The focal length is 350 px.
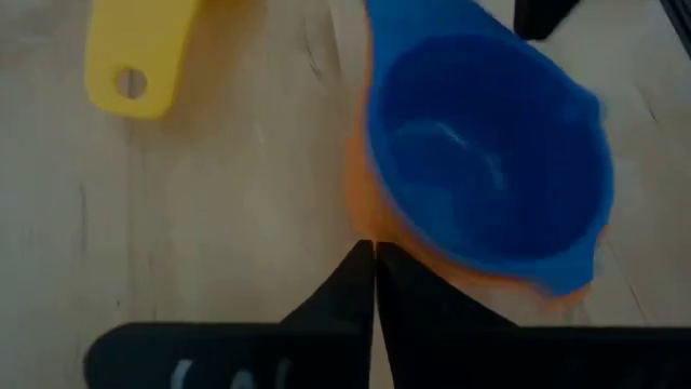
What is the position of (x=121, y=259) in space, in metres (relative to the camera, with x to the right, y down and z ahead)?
(-0.078, 0.021, 0.120)

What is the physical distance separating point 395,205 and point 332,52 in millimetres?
103

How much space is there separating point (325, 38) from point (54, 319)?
155mm

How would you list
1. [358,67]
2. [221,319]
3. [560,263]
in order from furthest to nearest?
1. [358,67]
2. [221,319]
3. [560,263]

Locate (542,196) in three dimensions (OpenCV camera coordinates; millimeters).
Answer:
(73, -1, 131)

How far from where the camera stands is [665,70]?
8.81 inches

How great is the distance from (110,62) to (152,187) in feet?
0.147

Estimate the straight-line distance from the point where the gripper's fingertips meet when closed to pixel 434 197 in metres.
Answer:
0.049

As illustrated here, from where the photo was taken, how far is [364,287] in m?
0.073

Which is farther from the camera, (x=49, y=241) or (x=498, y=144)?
(x=498, y=144)

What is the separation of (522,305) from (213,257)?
0.128 meters

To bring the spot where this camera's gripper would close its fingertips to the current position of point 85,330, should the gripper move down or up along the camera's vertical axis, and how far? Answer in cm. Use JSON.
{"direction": "down", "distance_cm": 2.3}

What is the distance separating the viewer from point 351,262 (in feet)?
0.289

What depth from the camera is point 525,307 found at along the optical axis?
149mm

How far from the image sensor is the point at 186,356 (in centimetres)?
3.4

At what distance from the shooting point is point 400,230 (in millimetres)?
105

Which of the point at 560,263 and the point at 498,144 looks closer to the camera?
the point at 560,263

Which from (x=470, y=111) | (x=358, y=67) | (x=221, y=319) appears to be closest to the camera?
(x=221, y=319)

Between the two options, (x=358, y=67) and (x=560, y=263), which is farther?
(x=358, y=67)

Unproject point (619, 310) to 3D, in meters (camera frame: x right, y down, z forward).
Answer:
(0.125, 0.052, 0.159)

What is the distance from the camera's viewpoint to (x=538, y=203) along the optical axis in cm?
13.2

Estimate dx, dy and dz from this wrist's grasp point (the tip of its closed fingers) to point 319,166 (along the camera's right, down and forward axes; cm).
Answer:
(-2.2, -3.2, 3.9)

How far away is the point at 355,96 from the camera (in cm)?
16.4

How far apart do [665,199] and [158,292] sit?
0.819 feet

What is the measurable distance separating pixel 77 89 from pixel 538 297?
20.9cm

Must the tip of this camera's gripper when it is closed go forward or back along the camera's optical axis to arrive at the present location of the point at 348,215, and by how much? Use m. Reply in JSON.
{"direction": "forward", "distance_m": 0.035}

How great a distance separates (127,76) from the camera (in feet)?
0.399
